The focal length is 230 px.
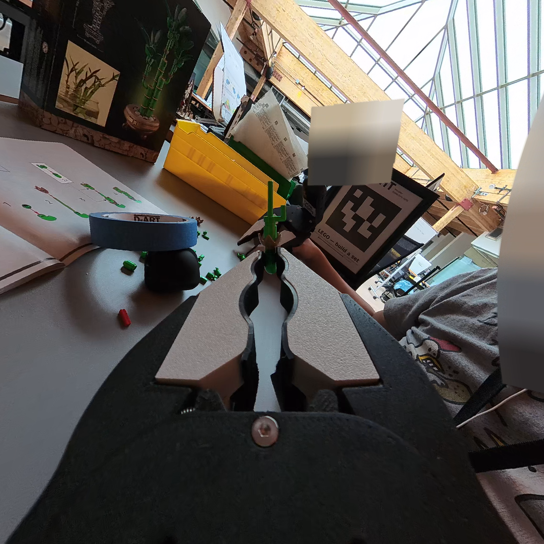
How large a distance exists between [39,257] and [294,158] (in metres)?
0.789

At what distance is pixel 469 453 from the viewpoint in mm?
216

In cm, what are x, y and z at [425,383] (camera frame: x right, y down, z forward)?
(4.3, 3.1, 6.4)

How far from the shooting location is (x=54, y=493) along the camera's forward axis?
0.045 meters

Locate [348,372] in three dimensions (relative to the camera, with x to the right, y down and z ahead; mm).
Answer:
(22, 29, 66)

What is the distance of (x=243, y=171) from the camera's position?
1.670ft

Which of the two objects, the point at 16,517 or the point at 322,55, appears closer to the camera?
the point at 16,517

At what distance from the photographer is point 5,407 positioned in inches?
4.52

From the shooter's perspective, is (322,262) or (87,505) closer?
(87,505)

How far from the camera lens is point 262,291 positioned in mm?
365

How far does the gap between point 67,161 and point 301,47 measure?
6.649 meters

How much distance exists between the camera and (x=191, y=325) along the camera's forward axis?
8.2cm

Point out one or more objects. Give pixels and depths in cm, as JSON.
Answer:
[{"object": "green stem assembly", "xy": [271, 229], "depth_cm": 13.5}, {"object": "desk", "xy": [59, 338], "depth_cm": 15.0}]

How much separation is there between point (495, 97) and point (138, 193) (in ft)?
25.288

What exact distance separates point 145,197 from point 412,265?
210.46 inches

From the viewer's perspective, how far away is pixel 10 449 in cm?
10.6

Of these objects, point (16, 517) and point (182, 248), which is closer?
point (16, 517)

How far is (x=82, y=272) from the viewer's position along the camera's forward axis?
19.6 centimetres
